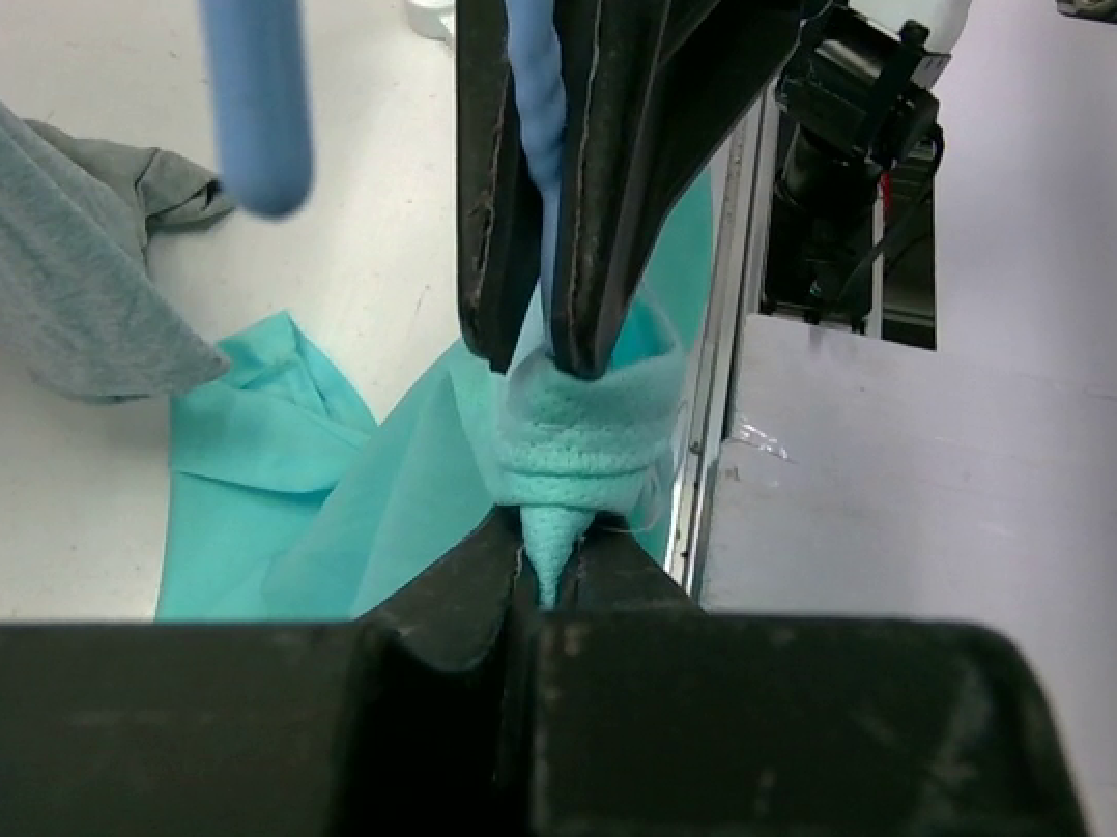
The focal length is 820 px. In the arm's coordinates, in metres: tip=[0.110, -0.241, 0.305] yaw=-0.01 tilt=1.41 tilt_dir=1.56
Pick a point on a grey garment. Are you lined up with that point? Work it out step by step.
Grey garment: at (56, 212)
Spot straight below the gripper: (566, 489)
Error right in the image ≈ -0.208 m
Error up in the image ≈ 0.161 m
Image right, in the arm's axes = (cos(yaw), sin(yaw)) = (cos(-0.01), sin(-0.01)) = (1.000, -0.010)
Image up, in the arm's axes = (-sin(yaw), cos(yaw)) = (0.010, 1.000)
Move = error right × image right + error up × image up = -0.208 × (1.000, -0.010) + 0.161 × (0.010, 1.000) = (-0.206, 0.163) m
New position = tip + move = (0.110, -0.241) + (-0.206, 0.163) = (-0.096, -0.078) m
Distance to move = √((-0.206)² + 0.163²) = 0.263 m
Lined up (within 0.02 m)? 0.263 ≥ 0.02, so no
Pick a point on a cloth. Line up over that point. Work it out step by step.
Cloth: at (309, 512)
Spot straight below the gripper: (566, 489)
Error right in the image ≈ -0.145 m
Error up in the image ≈ 0.107 m (measured parallel to the ground, though from here the point appears below the landing spot)
Image right, in the arm's axes = (cos(yaw), sin(yaw)) = (cos(-0.01), sin(-0.01)) = (1.000, -0.010)
Image up, in the arm's axes = (-sin(yaw), cos(yaw)) = (0.010, 1.000)
Move = error right × image right + error up × image up = -0.145 × (1.000, -0.010) + 0.107 × (0.010, 1.000) = (-0.144, 0.108) m
New position = tip + move = (0.110, -0.241) + (-0.144, 0.108) = (-0.034, -0.133) m
Distance to move = √((-0.144)² + 0.108²) = 0.180 m
Lined up to begin with (within 0.02 m)? 0.180 ≥ 0.02, so no
